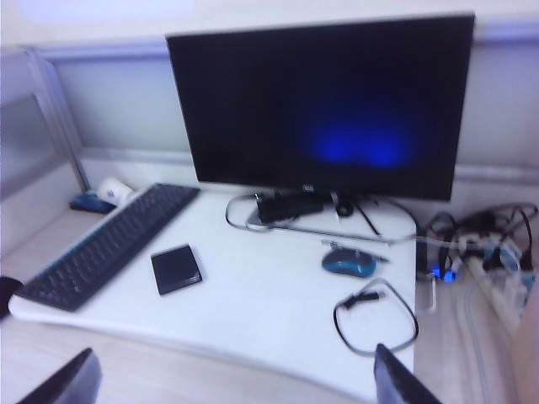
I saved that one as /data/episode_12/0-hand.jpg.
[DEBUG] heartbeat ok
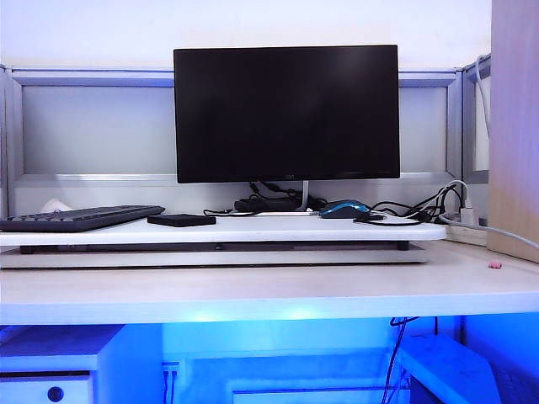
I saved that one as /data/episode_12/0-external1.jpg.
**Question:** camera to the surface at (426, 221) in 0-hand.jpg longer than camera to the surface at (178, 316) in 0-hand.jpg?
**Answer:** Yes.

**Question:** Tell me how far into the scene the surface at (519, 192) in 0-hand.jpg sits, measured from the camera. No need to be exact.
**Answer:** 77 centimeters.

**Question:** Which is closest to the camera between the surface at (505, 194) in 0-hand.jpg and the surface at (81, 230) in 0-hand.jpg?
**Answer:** The surface at (505, 194) in 0-hand.jpg.

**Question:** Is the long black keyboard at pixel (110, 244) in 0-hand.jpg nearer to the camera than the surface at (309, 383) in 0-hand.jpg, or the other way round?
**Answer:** The surface at (309, 383) in 0-hand.jpg.

